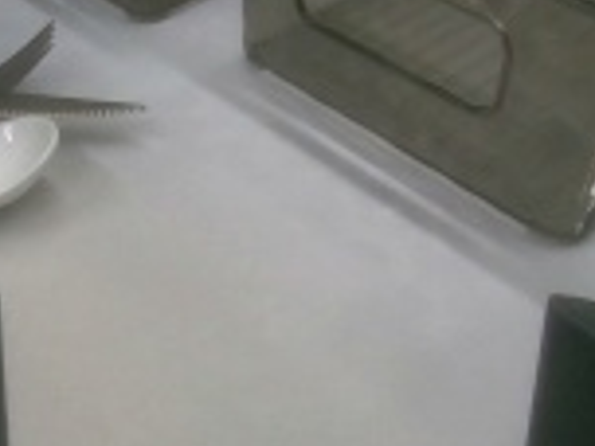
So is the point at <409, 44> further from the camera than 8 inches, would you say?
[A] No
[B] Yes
B

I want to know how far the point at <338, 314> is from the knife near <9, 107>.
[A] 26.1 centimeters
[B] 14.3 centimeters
B

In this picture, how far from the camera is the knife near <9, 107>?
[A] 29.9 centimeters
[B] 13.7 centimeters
A

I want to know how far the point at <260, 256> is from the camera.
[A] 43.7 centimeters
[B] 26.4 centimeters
B

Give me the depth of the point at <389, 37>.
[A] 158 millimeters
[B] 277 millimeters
B

